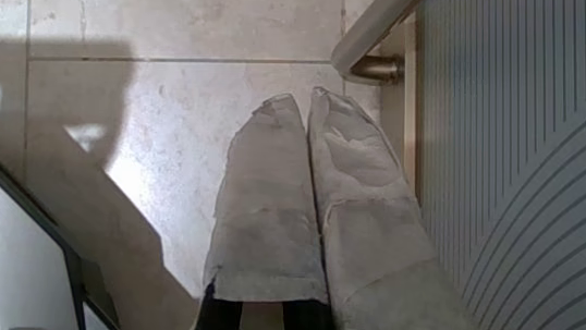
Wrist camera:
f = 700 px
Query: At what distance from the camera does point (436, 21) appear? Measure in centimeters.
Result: About 59.0 centimeters
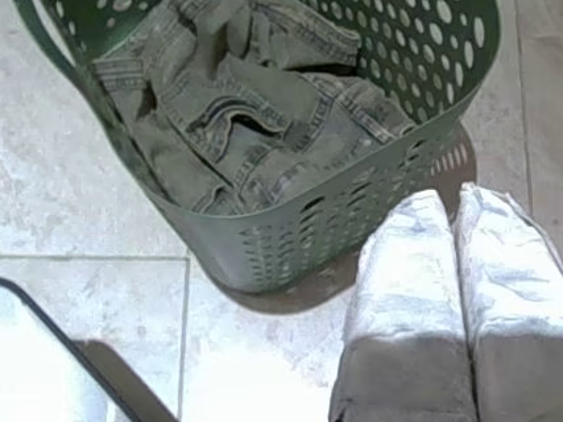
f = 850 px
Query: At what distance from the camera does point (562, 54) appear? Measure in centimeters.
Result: About 87.3 centimeters
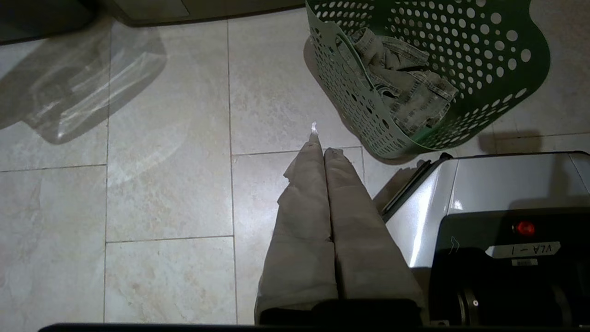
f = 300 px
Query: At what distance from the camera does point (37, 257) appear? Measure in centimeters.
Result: About 75.8 centimeters
